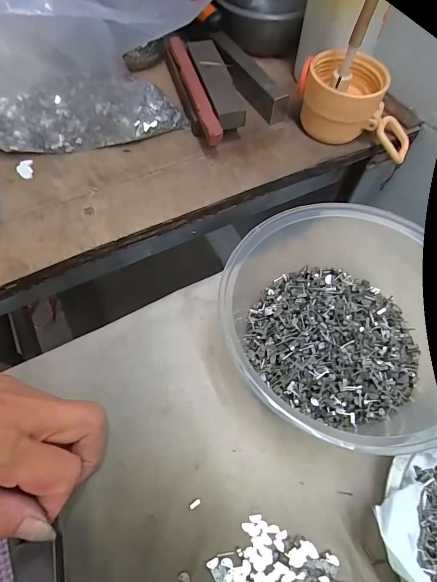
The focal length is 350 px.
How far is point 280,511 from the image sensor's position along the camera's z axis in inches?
7.74

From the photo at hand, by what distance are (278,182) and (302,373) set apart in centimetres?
16.1

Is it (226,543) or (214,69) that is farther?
(214,69)

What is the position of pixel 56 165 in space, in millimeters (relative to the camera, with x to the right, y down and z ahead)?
(-134, -104, 289)

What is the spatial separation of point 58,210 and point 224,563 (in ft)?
0.826

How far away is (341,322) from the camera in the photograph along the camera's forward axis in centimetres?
21.7

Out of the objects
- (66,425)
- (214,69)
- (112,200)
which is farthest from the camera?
(214,69)

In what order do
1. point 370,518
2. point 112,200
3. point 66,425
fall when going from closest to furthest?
point 66,425
point 370,518
point 112,200

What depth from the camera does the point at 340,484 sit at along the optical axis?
8.22 inches

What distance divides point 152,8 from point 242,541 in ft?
0.968

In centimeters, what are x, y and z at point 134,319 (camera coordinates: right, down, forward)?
(-6.2, 2.1, 26.1)

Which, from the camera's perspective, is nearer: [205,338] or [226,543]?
[226,543]

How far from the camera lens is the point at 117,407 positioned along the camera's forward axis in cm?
22.2

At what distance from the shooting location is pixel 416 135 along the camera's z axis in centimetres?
32.6

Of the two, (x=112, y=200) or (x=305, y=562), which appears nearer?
(x=305, y=562)

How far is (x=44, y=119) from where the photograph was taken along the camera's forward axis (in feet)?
0.960

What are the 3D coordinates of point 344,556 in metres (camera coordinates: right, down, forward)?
(0.067, 0.142, 0.188)

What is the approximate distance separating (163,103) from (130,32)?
0.058 meters

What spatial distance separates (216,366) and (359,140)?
0.771 feet

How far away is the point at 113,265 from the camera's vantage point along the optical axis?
309 mm

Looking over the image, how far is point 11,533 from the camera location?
0.534 ft

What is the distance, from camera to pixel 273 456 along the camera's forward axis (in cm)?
21.0

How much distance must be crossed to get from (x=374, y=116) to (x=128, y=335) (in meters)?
0.260
